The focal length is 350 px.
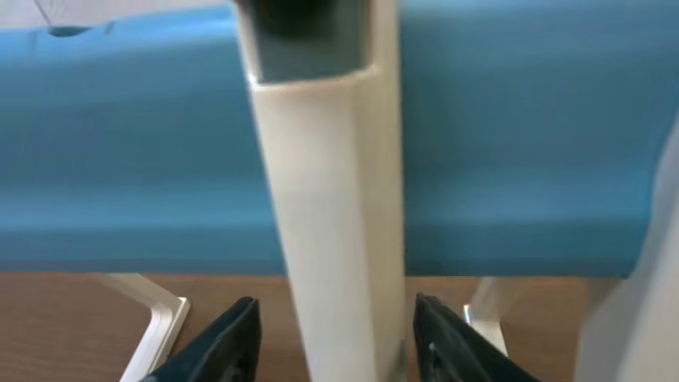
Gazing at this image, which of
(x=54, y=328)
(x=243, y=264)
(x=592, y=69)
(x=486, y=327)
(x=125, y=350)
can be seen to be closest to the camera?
(x=592, y=69)

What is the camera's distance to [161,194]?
10.6 cm

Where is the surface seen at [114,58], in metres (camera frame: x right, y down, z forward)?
(-0.056, -0.034, 0.086)

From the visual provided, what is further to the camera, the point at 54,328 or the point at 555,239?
the point at 54,328

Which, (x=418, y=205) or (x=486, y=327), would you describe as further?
(x=486, y=327)

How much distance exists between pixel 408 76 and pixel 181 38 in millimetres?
54

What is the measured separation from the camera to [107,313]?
0.37 metres

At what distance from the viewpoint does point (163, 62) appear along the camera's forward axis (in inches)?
3.34

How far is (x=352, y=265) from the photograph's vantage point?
0.06 meters

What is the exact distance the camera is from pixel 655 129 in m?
0.07

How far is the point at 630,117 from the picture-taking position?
0.07 m

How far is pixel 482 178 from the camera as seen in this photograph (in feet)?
0.28

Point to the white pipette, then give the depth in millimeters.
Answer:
(329, 191), 54 millimeters

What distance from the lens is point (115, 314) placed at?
36.8 centimetres

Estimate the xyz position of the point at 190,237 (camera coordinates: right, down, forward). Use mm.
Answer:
(-46, 14, 109)

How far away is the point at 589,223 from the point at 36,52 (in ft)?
0.47

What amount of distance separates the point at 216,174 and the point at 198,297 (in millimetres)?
316
